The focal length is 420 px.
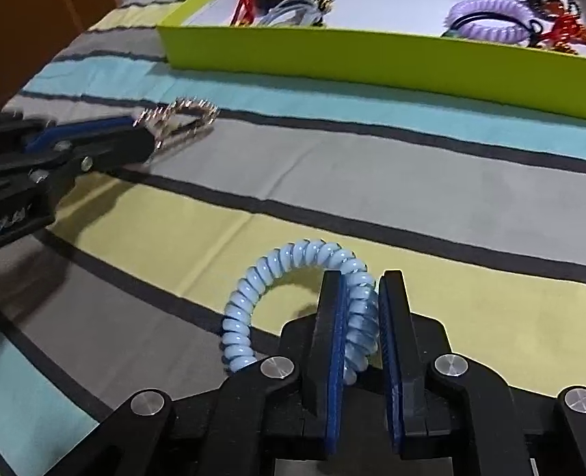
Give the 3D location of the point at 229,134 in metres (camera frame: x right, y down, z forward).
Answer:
(-0.033, -0.051, 0.206)

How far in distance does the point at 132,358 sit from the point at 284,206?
8.5 cm

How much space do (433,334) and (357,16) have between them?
0.229 metres

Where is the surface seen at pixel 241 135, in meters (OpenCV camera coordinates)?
(-0.027, -0.050, 0.204)

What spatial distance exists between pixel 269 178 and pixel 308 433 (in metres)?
0.129

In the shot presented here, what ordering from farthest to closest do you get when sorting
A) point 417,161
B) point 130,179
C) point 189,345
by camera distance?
point 130,179, point 417,161, point 189,345

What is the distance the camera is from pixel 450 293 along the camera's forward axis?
13.1cm

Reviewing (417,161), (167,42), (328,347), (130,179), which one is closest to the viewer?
(328,347)

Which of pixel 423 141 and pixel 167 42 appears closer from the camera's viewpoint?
pixel 423 141

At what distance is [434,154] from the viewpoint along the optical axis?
0.542ft

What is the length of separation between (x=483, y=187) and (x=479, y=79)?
55 mm

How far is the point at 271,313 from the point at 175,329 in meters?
0.037

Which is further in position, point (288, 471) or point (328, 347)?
point (288, 471)

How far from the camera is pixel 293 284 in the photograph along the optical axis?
0.148 meters

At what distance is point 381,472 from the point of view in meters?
0.104

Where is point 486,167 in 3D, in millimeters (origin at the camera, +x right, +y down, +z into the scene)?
(77, -27, 155)

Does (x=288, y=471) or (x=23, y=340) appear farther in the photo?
(x=23, y=340)

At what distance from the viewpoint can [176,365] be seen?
0.139 meters

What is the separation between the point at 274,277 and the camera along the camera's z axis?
0.473 ft

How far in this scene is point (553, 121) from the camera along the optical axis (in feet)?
0.517

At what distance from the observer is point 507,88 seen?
162 mm

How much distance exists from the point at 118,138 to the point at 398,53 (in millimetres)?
135

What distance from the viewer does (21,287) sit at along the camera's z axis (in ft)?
0.592
